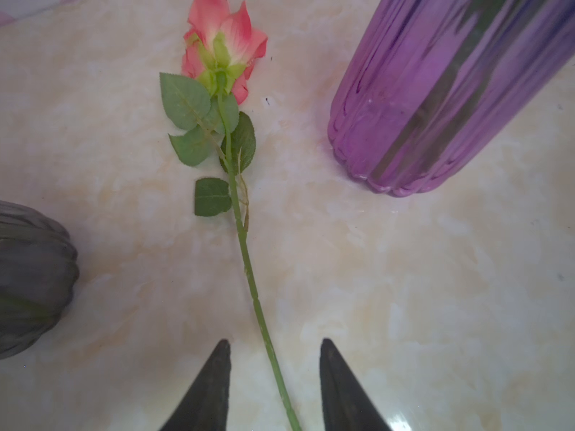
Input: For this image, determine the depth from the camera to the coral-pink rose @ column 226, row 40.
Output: About 195 millimetres from the camera.
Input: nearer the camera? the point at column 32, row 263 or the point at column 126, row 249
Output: Going with the point at column 32, row 263.
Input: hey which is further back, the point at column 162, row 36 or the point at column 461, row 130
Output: My answer is the point at column 162, row 36.
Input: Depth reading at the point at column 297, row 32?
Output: The depth is 254 millimetres.
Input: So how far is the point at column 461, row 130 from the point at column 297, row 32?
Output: About 198 millimetres.
